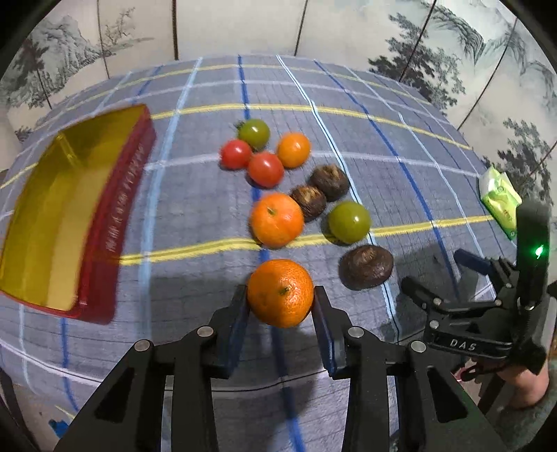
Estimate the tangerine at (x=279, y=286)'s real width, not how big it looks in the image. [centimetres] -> around 3.5 cm
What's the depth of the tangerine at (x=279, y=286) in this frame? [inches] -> around 4.1 in
